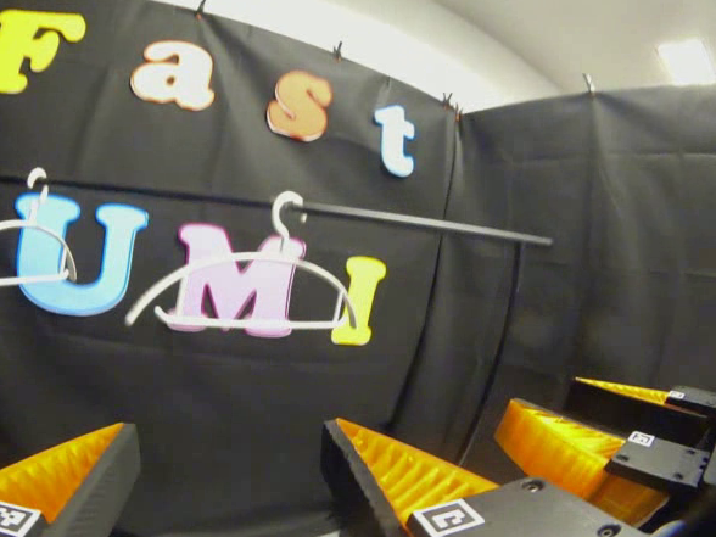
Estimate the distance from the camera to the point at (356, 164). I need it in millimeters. 1197mm
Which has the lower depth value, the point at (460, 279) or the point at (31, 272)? the point at (31, 272)
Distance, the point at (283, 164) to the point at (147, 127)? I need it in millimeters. 399mm
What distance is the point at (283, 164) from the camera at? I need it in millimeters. 1059mm
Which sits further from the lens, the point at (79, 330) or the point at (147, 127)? the point at (147, 127)
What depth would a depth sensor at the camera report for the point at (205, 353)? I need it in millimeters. 894mm
